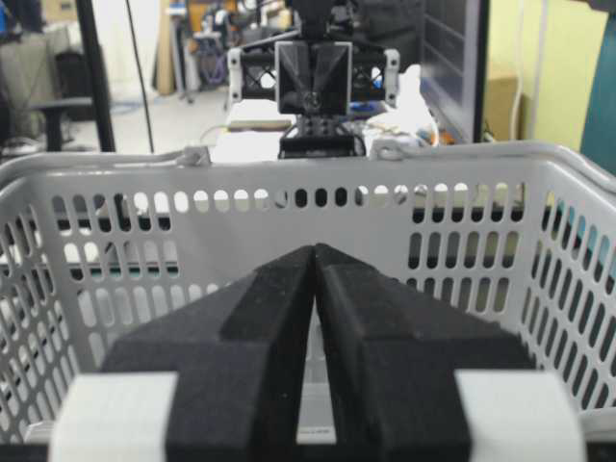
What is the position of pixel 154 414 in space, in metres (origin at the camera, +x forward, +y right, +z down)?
(0.077, -0.018, 0.021)

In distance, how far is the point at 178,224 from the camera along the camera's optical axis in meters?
0.48

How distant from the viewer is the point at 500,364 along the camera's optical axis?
0.08 m

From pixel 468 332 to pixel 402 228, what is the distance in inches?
16.12

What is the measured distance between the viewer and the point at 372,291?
0.364 ft

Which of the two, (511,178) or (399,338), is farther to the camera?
(511,178)

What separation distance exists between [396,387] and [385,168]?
40.0 centimetres

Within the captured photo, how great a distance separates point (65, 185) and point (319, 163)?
0.600ft

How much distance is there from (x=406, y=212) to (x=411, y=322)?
40.1 centimetres

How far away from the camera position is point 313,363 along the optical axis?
0.53m

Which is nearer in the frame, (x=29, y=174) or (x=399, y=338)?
(x=399, y=338)

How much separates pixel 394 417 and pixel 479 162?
42.5 centimetres

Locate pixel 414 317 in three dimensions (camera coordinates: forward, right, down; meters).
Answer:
(0.095, 0.017, 0.012)

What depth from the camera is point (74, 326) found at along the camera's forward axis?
1.635ft

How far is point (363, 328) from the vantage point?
91 mm

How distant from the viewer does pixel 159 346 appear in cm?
8.4

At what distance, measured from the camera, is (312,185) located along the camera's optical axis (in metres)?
0.47

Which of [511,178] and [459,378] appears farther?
[511,178]

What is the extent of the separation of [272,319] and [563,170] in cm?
41.6

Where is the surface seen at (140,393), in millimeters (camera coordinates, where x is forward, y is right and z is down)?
(78, -20, 19)

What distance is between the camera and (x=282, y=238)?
0.49 m
